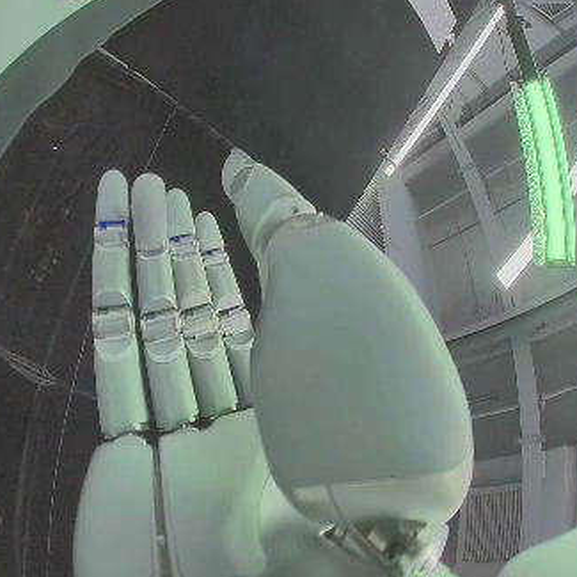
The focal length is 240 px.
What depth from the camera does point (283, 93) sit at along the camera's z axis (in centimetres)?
86.0

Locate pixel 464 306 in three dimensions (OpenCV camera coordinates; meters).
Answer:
(1.880, 0.186, 2.178)

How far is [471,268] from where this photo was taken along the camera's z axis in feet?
7.181

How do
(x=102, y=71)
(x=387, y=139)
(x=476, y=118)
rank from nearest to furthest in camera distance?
(x=102, y=71)
(x=387, y=139)
(x=476, y=118)

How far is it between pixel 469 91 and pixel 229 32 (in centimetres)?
322.0

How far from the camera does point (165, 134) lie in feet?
2.489

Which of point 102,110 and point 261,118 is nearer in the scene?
point 102,110

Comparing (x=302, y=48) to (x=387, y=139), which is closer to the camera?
(x=302, y=48)

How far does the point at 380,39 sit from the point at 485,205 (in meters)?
1.737

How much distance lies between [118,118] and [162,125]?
17.5 centimetres

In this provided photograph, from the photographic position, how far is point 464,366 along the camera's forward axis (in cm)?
180.7

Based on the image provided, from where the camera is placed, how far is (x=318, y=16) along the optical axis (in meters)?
0.694

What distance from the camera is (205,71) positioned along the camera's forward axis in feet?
2.439

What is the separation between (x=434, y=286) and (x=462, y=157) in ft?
3.963

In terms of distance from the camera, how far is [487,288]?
6.534 feet

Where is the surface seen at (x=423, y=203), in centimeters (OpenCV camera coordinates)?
(176.1, -85.8, 274.9)

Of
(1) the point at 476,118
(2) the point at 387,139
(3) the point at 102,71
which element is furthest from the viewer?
(1) the point at 476,118

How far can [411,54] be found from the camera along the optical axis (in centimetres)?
81.7

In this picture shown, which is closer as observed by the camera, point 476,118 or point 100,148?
point 100,148

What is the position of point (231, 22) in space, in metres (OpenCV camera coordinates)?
(-0.210, -0.790, 0.654)

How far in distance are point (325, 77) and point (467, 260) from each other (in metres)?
2.361

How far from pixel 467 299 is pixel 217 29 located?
9.182 ft

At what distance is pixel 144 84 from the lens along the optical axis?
0.702m
